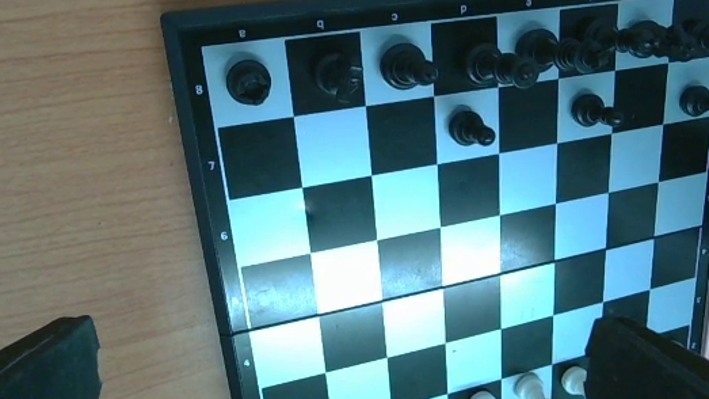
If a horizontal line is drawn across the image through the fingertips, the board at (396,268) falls above it.
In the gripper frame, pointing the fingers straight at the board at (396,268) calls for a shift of 2.6cm right and 8.2cm down.
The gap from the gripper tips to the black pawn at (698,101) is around 25.6cm.
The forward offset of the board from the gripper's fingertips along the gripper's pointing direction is 13.6cm.
